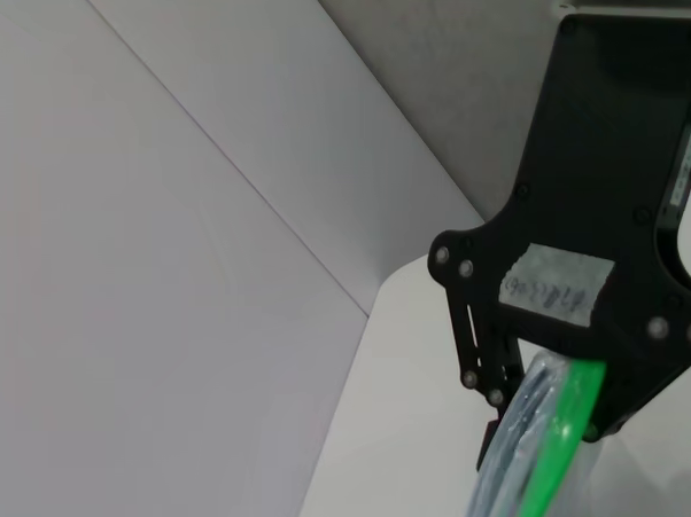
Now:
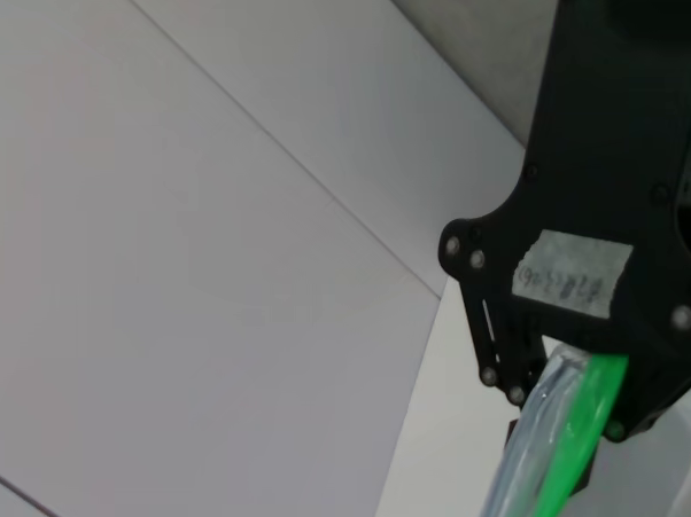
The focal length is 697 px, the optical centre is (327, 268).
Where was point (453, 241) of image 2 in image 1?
[443, 250]
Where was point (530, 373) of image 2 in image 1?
[506, 377]
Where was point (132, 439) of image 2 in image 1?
[60, 446]
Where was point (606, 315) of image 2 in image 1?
[587, 324]
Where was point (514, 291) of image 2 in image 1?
[501, 299]
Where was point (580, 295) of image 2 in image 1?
[563, 304]
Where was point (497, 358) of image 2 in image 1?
[478, 362]
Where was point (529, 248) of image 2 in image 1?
[517, 259]
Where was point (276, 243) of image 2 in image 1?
[216, 255]
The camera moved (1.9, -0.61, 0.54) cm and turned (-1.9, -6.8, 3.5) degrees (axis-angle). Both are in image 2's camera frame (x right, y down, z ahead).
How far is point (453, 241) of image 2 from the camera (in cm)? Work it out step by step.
In image 1: (443, 250)
Lens distortion: small
Corrected for the turn = (443, 250) rotated by (1.9, 6.8, -3.5) degrees = (528, 216)
Disparity in x = 528 − 453 = 75 px
Pixels from centre = 528 − 327 = 201 px
Depth = (focal length × move right − pixels from centre × move ahead) / disparity = (697 × 1.9 − 201 × 0.54) / 75 = (1324.3 − 108.54) / 75 = 1215.76 / 75 = 16.2 cm
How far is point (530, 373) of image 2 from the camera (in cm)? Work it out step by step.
In image 1: (506, 377)
Lens distortion: small
Corrected for the turn = (506, 377) rotated by (1.9, 6.8, -3.5) degrees = (602, 343)
Disparity in x = 602 − 530 = 72 px
Pixels from centre = 602 − 327 = 275 px
Depth = (focal length × move right − pixels from centre × move ahead) / disparity = (697 × 1.9 − 275 × 0.54) / 72 = (1324.3 − 148.5) / 72 = 1175.8 / 72 = 16.3 cm
